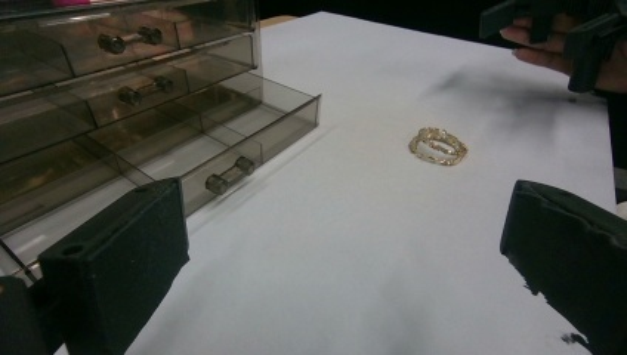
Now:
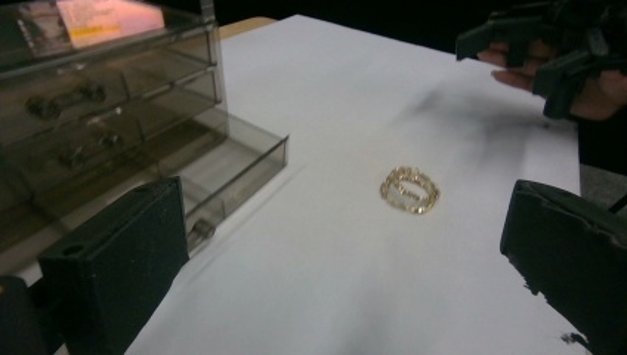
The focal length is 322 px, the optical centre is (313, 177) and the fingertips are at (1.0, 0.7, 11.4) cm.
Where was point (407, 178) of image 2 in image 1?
[435, 137]
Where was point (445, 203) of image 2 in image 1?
[474, 159]
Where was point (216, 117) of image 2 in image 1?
[251, 82]
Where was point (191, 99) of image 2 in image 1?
[229, 63]
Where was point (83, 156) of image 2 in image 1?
[139, 94]
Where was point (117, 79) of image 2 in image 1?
[171, 26]
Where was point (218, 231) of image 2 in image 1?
[256, 173]
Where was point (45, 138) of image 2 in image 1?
[108, 75]
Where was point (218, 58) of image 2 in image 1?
[256, 27]
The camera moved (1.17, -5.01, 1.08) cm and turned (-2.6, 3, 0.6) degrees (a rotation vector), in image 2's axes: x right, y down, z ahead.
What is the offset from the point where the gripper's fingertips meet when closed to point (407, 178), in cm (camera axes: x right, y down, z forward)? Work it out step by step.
In image 1: (435, 137)
Lens distortion: small
Corrected for the turn = (435, 137) rotated by (2.6, -3, -0.6) degrees = (416, 122)
Parallax in y = 122 − 178 = -56 px
Pixels from centre = 122 − 177 = -55 px
Depth = (focal length × move down − pixels from centre × move ahead) / parallax = (322 × (-5.01) − (-55) × 1.08) / (-56) = (-1613.22 − (-59.4)) / (-56) = -1553.82 / (-56) = 27.7 cm
Right of the camera = (x − centre x) × depth / focal length = (407 − 313) × 27.7 / 322 = 8.1 cm
Down from the camera = (y − centre y) × depth / focal length = (178 − 177) × 27.7 / 322 = 0.1 cm
From the fingertips = (right, down, depth) − fingertips = (8.1, 0.1, 27.7) − (1.0, 0.7, 11.4) = (7.1, -0.6, 16.3) cm
Between the fingers? no
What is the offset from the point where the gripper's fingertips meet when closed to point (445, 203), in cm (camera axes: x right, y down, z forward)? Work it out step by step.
In image 1: (474, 159)
Lens distortion: small
Corrected for the turn = (474, 159) rotated by (2.6, -3, -0.6) degrees = (454, 143)
Parallax in y = 143 − 203 = -60 px
Pixels from centre = 143 − 177 = -34 px
Depth = (focal length × move down − pixels from centre × move ahead) / parallax = (322 × (-5.01) − (-34) × 1.08) / (-60) = (-1613.22 − (-36.72)) / (-60) = -1576.5 / (-60) = 26.3 cm
Right of the camera = (x − centre x) × depth / focal length = (445 − 313) × 26.3 / 322 = 10.8 cm
Down from the camera = (y − centre y) × depth / focal length = (203 − 177) × 26.3 / 322 = 2.1 cm
From the fingertips = (right, down, depth) − fingertips = (10.8, 2.1, 26.3) − (1.0, 0.7, 11.4) = (9.8, 1.4, 14.9) cm
Between the fingers? no
